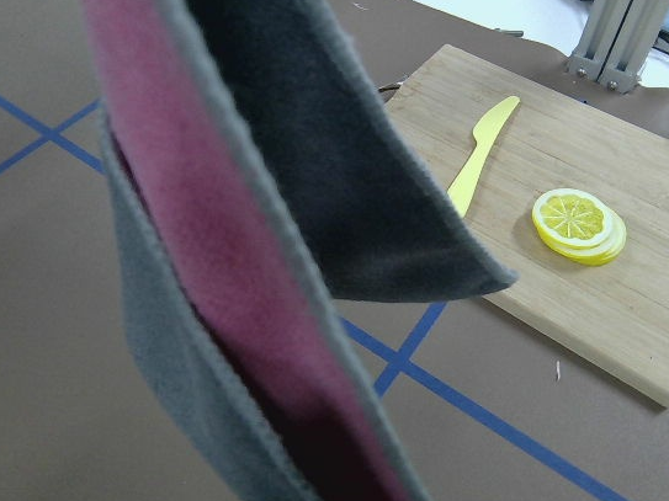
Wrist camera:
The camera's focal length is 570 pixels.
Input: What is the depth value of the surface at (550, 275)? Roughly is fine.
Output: 42 centimetres
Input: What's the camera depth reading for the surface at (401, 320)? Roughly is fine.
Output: 42 centimetres
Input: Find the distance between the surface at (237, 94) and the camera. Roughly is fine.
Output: 12 centimetres
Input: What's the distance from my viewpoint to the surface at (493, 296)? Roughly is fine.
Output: 42 centimetres
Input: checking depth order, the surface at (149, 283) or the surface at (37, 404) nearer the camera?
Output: the surface at (149, 283)
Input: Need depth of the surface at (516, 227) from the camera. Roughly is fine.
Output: 45 centimetres
